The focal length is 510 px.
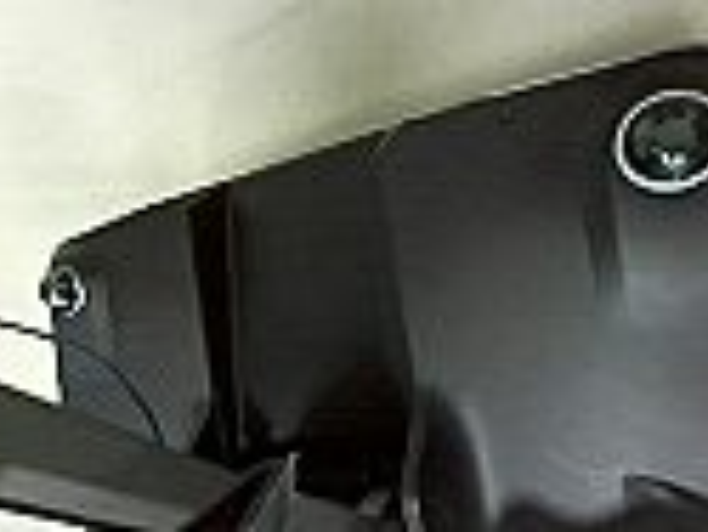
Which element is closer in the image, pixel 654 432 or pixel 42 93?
pixel 654 432

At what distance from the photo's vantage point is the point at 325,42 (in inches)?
26.20

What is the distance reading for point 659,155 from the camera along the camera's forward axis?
0.869 feet

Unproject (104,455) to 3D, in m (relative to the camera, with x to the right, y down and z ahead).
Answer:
(-0.101, 0.077, 0.212)

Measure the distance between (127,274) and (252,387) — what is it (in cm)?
16.5

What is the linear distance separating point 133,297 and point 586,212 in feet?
1.327

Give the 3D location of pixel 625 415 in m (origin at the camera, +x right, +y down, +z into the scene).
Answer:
(0.158, 0.088, 0.290)

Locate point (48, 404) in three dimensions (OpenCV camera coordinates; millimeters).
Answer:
(-119, 55, 206)

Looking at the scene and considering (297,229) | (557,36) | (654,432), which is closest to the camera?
(654,432)

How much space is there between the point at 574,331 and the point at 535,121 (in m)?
0.128

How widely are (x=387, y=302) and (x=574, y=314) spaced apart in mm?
142

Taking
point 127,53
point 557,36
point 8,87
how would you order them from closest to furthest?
point 557,36 < point 127,53 < point 8,87

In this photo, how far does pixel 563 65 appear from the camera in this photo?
53.7cm

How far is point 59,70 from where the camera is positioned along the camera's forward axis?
0.907 metres

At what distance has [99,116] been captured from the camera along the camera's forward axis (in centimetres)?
87.6

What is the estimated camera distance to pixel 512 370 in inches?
12.43

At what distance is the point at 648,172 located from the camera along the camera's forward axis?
0.271 m

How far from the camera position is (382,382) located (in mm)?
392

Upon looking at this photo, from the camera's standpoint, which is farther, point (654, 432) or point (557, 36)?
point (557, 36)

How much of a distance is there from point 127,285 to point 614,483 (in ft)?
1.433

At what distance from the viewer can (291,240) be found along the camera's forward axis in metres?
0.454

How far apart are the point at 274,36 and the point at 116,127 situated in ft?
1.108

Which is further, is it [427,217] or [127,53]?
[127,53]
